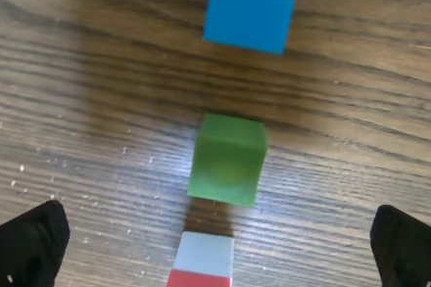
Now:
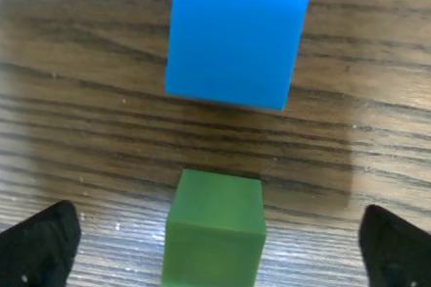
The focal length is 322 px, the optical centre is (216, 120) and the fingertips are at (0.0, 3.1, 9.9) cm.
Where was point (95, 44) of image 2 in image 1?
[147, 13]
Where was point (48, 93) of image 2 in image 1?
[109, 49]
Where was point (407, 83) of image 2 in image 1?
[373, 50]
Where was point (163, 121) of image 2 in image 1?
[192, 74]
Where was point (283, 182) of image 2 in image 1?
[281, 125]
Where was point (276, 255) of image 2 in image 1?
[273, 187]
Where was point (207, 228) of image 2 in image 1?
[225, 143]
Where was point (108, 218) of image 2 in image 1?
[144, 152]
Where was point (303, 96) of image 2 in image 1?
[297, 57]
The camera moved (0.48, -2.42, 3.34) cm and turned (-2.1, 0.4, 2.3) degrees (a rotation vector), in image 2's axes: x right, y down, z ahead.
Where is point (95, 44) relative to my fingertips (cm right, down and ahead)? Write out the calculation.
In image 1: (147, 13)
Lens distortion: small
With the camera's turn undone = (147, 13) rotated by (2.1, -0.4, -2.3) degrees = (139, 3)
Parallax in x = 139 - 95 = 44 px
Pixels from centre = 139 - 216 = -77 px
Depth = (focal length · move right - pixels from centre · move ahead) / parallax = (322 · 0.48 - (-77) · 3.34) / 44 = (154.56 - (-257.18)) / 44 = 411.74 / 44 = 9.4 cm
Right of the camera = (x - centre x) · depth / focal length = (95 - 216) · 9.4 / 322 = -3.5 cm
Down from the camera = (y - centre y) · depth / focal length = (44 - 120) · 9.4 / 322 = -2.2 cm
Offset = (right, down, depth) - fingertips = (-3.5, -2.2, 9.4) - (0.0, 3.1, 9.9) = (-3.5, -5.3, -0.5) cm
Is that point where the fingertips would close? no
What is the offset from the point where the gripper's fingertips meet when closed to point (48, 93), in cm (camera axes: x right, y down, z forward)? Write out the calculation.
In image 1: (109, 49)
Lens distortion: small
With the camera's turn undone = (109, 49) rotated by (2.1, -0.4, -2.3) degrees = (103, 41)
Parallax in x = 103 - 48 = 55 px
Pixels from centre = 103 - 216 = -113 px
Depth = (focal length · move right - pixels from centre · move ahead) / parallax = (322 · 0.48 - (-113) · 3.34) / 55 = (154.56 - (-377.42)) / 55 = 531.98 / 55 = 9.7 cm
Right of the camera = (x - centre x) · depth / focal length = (48 - 216) · 9.7 / 322 = -5.1 cm
Down from the camera = (y - centre y) · depth / focal length = (93 - 120) · 9.7 / 322 = -0.8 cm
Offset = (right, down, depth) - fingertips = (-5.1, -0.8, 9.7) - (0.0, 3.1, 9.9) = (-5.1, -3.9, -0.2) cm
Is that point where the fingertips would close? no
